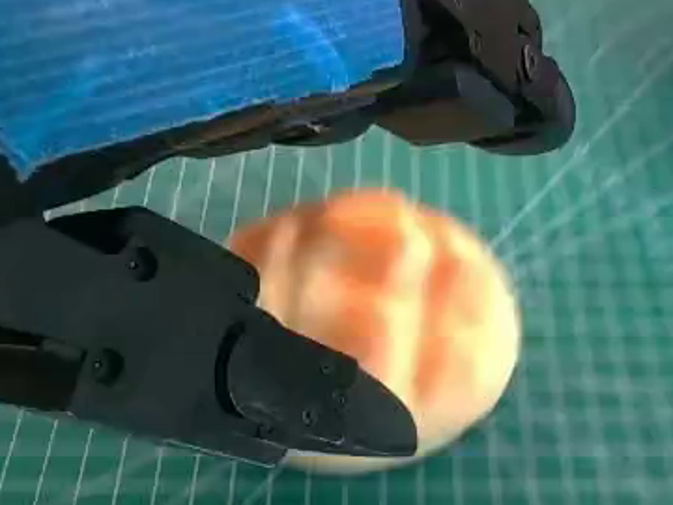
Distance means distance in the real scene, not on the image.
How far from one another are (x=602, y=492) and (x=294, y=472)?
8.1 cm

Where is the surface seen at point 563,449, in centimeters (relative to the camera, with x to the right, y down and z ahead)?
(6.2, 5.4, 19.2)

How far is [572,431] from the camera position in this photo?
0.195 metres

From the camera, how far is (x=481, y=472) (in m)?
0.189

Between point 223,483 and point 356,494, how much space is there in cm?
3.4

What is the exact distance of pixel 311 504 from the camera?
7.30 inches

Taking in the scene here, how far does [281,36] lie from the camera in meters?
0.068

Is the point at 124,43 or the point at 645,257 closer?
the point at 124,43

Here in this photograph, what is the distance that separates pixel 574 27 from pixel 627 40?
0.022 metres

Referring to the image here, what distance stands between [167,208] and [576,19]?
187 mm

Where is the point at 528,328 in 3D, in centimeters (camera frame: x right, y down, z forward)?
(5.7, 2.3, 21.4)

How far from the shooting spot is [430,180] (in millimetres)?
249

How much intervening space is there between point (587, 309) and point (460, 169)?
0.067 m

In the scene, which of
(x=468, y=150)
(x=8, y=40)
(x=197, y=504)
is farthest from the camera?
(x=468, y=150)

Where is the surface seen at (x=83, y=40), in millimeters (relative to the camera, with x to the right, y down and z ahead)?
(-19, -16, 58)

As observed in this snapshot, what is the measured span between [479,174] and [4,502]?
6.70 inches

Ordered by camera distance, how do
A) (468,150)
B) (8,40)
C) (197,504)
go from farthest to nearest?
(468,150)
(197,504)
(8,40)

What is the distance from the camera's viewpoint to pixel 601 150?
0.258 m

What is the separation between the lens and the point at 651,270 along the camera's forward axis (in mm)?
226

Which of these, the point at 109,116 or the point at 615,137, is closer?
the point at 109,116

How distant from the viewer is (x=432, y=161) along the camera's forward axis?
254mm

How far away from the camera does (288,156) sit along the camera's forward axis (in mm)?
256

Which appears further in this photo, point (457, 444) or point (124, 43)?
point (457, 444)
